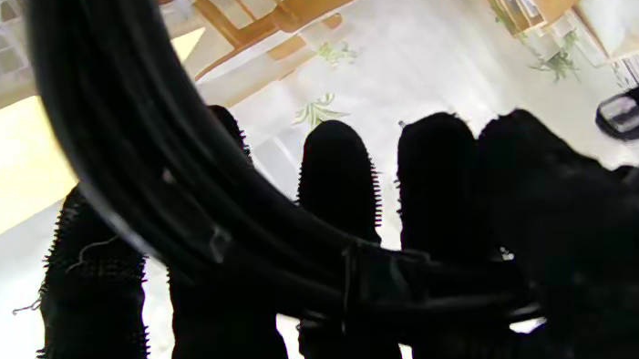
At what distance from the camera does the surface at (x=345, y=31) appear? ~79.0 centimeters
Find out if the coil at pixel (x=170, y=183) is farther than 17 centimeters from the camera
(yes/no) no
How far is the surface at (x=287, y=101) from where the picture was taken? ~73.1 centimeters
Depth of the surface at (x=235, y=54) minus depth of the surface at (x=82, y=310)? ~63.7 centimeters
